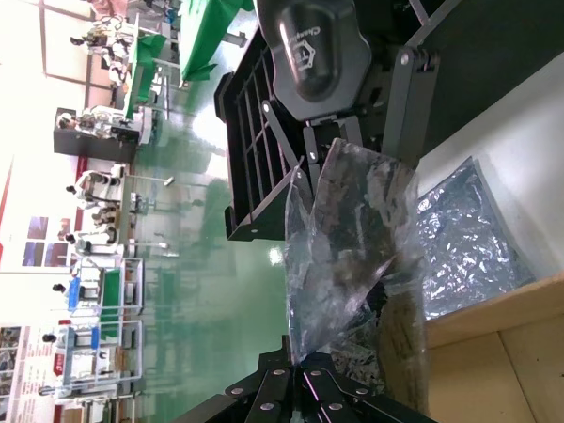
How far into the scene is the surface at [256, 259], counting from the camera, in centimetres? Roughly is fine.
284 centimetres

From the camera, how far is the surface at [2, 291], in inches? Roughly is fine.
254 inches

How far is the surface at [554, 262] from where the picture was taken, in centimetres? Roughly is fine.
34 centimetres

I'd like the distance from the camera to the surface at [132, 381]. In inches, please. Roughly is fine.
242 inches

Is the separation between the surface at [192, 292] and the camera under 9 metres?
yep

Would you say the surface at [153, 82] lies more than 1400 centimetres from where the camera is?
nope

